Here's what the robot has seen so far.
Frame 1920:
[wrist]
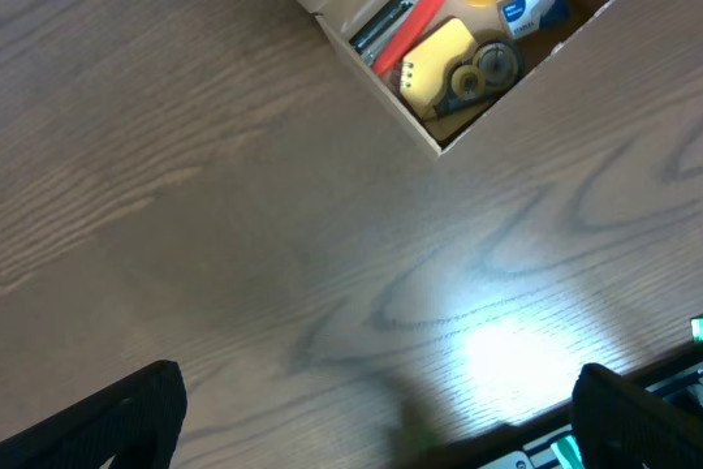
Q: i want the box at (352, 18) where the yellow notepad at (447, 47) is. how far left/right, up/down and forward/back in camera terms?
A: right by 0.084 m / down by 0.023 m / forward by 0.006 m
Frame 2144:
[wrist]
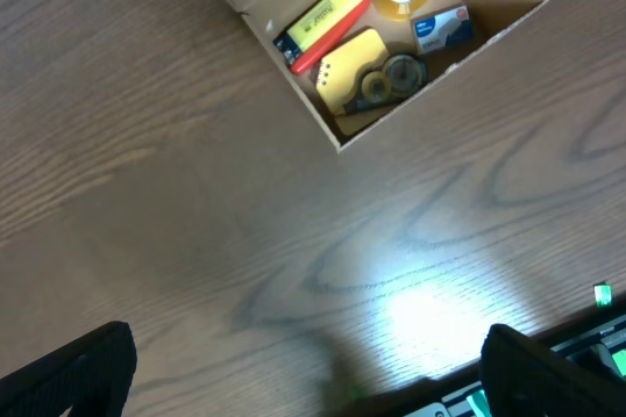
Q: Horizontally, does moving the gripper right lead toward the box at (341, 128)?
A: yes
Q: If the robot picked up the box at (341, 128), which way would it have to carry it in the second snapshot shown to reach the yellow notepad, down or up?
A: up
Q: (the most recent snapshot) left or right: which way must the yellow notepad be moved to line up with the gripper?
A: left
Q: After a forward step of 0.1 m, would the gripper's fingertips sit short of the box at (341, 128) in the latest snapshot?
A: yes
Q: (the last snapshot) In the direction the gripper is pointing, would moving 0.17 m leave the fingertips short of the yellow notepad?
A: yes
